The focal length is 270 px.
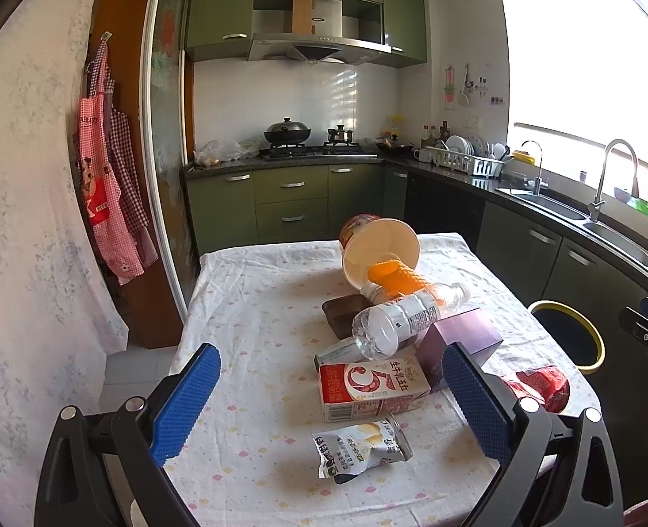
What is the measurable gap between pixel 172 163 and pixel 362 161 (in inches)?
44.81

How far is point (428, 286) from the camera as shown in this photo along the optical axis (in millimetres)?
332

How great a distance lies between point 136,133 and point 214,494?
1.087 meters

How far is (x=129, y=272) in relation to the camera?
0.900m

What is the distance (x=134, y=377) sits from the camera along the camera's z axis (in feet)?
3.312

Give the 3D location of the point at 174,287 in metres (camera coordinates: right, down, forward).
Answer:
(-0.642, 0.098, 1.045)

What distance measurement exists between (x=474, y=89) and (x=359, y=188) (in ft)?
3.617

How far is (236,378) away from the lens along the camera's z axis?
295 millimetres

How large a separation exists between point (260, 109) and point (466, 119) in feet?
4.819

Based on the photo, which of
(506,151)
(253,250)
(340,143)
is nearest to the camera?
(253,250)

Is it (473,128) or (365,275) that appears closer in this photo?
(365,275)

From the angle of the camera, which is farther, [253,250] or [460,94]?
[460,94]

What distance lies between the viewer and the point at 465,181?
1098 mm

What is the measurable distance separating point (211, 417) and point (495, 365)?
36.3 cm

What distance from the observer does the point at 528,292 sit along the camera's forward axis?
2.719 feet

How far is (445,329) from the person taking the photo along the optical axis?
263 mm

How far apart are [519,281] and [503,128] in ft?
3.365

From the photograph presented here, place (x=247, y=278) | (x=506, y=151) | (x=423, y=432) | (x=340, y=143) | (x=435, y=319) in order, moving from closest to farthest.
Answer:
(x=423, y=432)
(x=435, y=319)
(x=247, y=278)
(x=506, y=151)
(x=340, y=143)

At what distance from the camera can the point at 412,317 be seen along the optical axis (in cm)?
29.3

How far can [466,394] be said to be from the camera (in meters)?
0.080

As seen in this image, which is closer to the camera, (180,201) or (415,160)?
(180,201)

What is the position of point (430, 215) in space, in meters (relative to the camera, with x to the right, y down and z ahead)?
(0.569, -0.261, 1.365)

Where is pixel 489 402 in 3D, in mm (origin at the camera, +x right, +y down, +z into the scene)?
(52, 43, 65)
